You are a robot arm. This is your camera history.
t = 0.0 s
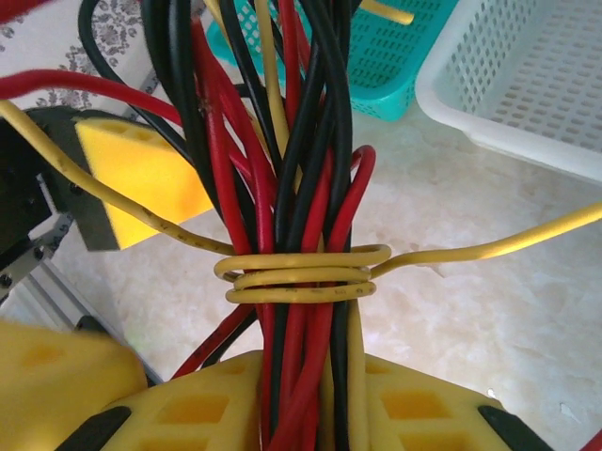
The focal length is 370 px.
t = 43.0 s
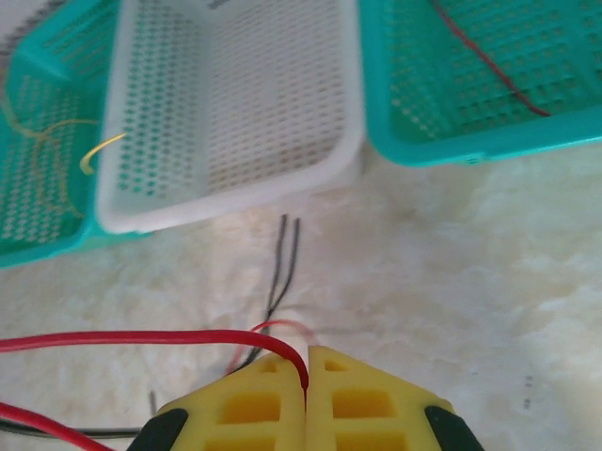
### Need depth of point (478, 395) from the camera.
About 25.2 centimetres.

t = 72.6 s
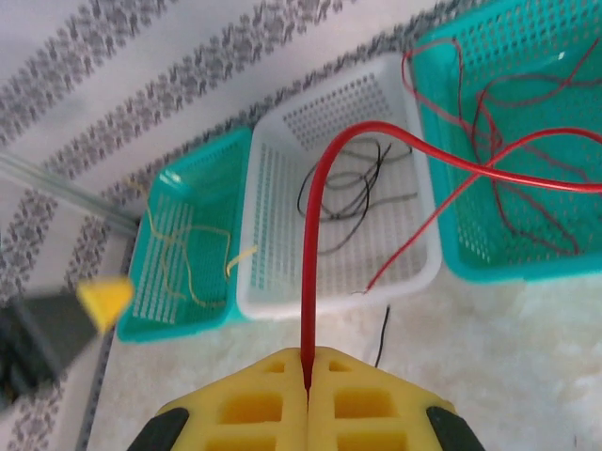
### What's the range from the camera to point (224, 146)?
Roughly 67.1 centimetres from the viewpoint.

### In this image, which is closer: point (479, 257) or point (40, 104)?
I'd say point (479, 257).

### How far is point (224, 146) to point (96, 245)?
46.7 centimetres or so.

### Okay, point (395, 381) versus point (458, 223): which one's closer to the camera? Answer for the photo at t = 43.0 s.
Point (395, 381), it seems.

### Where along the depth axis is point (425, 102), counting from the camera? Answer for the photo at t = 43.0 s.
It's about 27.7 centimetres away.

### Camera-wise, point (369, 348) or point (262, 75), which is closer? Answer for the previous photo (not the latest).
Point (369, 348) is closer.

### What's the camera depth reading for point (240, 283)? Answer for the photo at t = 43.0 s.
Depth: 37.4 centimetres.

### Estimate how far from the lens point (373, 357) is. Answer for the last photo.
Approximately 45.8 centimetres.

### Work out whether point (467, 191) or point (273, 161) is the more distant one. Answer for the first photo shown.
Point (467, 191) is further away.

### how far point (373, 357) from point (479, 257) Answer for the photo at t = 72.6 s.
Just about 17.6 centimetres.

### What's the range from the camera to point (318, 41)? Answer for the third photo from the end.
Maybe 7.1 centimetres.

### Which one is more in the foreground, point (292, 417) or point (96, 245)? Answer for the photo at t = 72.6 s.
The nearer one is point (292, 417).

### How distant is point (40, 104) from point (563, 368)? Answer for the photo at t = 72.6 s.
That's roughly 85.9 centimetres.

